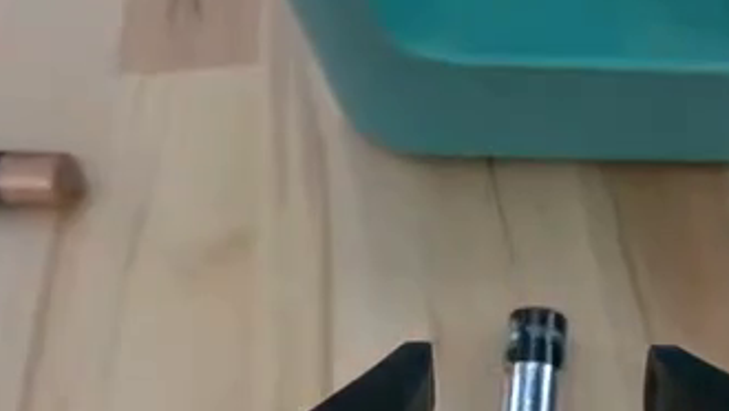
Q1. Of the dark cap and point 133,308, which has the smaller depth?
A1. the dark cap

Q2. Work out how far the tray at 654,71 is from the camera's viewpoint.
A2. 14.8 cm

